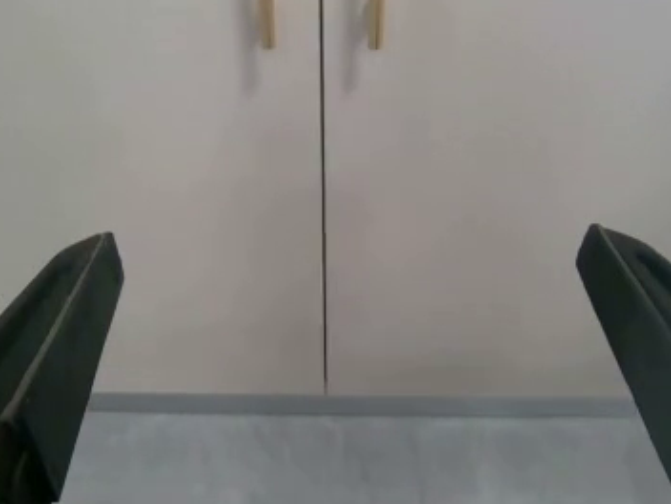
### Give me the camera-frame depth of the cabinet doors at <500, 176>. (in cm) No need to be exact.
About 55cm

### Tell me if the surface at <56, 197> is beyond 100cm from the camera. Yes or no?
No

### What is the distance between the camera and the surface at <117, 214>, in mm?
About 558mm

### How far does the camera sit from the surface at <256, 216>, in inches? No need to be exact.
About 22in

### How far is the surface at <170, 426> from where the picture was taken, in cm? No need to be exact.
About 80cm

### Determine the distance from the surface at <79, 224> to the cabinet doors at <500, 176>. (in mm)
About 382mm

